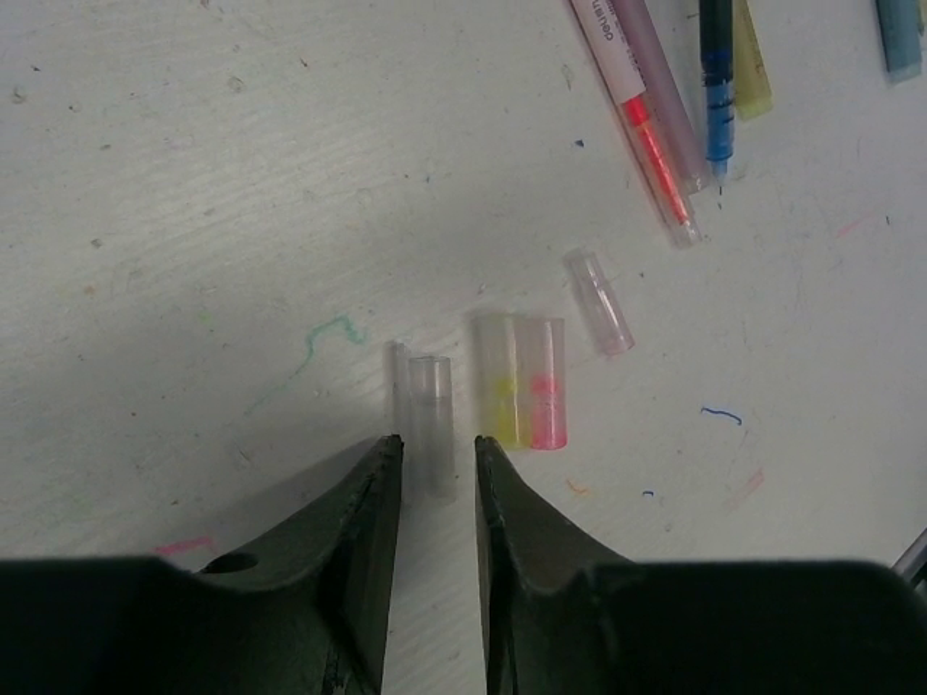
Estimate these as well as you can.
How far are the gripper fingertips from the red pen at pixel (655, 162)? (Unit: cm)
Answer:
11.7 centimetres
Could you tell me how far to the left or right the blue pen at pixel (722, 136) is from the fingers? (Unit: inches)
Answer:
right: 3.7 inches
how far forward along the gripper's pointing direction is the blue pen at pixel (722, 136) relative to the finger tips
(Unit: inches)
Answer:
4.1 inches
